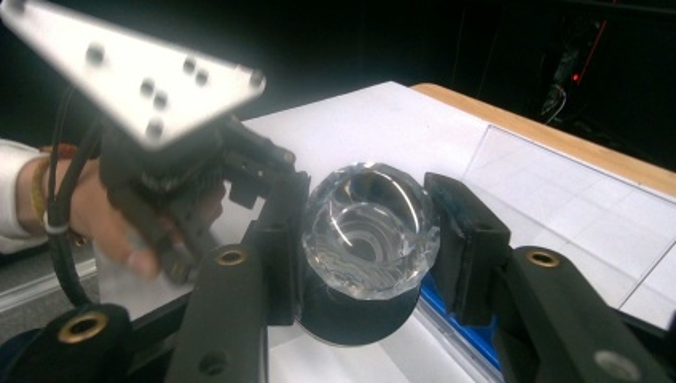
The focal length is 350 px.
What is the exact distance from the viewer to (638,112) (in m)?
1.504

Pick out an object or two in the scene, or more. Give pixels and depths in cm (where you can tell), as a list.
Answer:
- grey three-cornered plate (144, 67): 14.1 cm
- clear faceted knob (370, 232)

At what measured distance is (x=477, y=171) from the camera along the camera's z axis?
0.953ft

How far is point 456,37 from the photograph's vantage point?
136.5 cm

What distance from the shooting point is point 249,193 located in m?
0.216

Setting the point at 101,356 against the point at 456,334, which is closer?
the point at 101,356

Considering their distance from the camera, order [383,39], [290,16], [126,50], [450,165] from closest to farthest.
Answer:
[126,50]
[450,165]
[290,16]
[383,39]

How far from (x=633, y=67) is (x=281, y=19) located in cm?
152.7

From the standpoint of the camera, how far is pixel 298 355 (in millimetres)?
220

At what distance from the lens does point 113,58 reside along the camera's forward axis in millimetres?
137

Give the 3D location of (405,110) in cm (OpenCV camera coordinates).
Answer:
(10.4, -12.2, 52.7)

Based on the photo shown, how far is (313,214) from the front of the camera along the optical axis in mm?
87

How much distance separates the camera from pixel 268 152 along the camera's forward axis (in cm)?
21.0

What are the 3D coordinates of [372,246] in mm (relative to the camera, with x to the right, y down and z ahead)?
(8, 13, 85)

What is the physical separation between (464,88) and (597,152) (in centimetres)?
109.6

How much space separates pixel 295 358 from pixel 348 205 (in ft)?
0.547

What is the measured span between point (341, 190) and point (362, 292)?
0.026 meters

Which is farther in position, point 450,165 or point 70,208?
point 450,165
